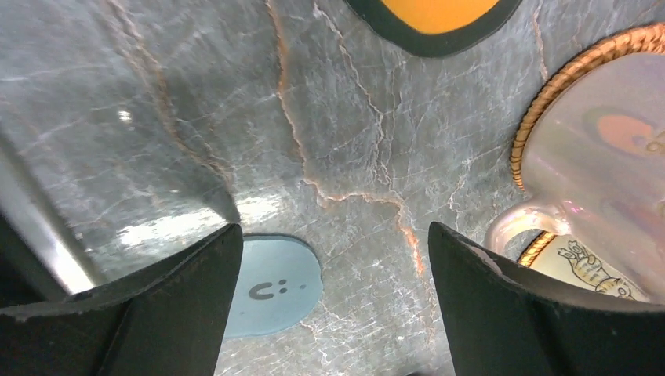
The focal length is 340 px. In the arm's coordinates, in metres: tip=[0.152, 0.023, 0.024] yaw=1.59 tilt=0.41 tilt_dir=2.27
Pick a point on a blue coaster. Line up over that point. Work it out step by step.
Blue coaster: pixel (280, 286)
Spot straight below the gripper: (321, 206)
Offset right in the image ≈ -0.025 m
Offset up in the image ≈ -0.053 m
Image right, in the arm's axes = (cos(yaw), sin(yaw)) = (cos(1.59), sin(1.59)) = (-0.019, 1.000)
Image up, in the arm's axes = (-sin(yaw), cos(yaw)) = (-1.000, -0.019)
Move = offset right × image right + offset up × image up = -0.025 × (-0.019, 1.000) + (-0.053) × (-1.000, -0.019) = (0.053, -0.024) m
Target = tip + move = (0.152, 0.023) + (0.053, -0.024) = (0.205, -0.001) m
Length of the move = √(0.053² + (-0.024)²) = 0.058 m
Lined up already (within 0.02 m)? 0.058 ≥ 0.02, so no
